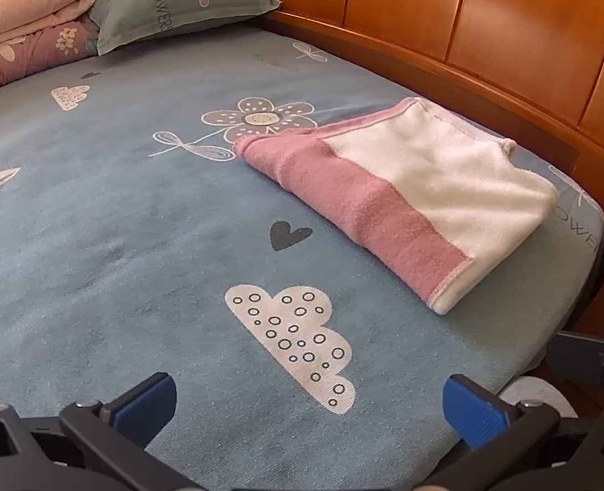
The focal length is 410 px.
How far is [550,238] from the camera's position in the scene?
0.414 m

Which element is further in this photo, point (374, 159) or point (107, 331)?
point (374, 159)

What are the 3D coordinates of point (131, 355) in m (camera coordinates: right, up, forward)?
(-0.125, -0.078, 0.275)

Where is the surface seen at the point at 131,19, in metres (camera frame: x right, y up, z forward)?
(-0.358, 0.484, 0.723)

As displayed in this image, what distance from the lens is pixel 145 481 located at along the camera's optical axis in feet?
0.200

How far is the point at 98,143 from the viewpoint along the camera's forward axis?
0.492 metres

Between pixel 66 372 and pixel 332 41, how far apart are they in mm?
799

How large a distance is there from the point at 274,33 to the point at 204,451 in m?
0.940

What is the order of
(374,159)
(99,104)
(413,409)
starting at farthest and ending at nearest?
(99,104) → (374,159) → (413,409)

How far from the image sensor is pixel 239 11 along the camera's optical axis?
2.811 ft

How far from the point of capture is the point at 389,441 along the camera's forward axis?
0.245m

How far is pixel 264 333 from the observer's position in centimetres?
30.1

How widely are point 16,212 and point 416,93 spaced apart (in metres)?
0.655

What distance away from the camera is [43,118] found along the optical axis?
0.548 m

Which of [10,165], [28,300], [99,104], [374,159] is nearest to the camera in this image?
[28,300]

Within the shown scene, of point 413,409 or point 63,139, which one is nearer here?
point 413,409

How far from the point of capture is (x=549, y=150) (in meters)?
0.554

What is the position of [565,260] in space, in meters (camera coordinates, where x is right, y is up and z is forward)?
(0.292, -0.011, 0.392)

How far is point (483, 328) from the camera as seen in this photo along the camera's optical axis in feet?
1.043

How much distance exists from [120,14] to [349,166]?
0.685m

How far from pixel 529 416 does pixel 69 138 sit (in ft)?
1.965

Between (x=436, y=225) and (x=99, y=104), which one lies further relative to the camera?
(x=99, y=104)

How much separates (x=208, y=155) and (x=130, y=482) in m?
0.450
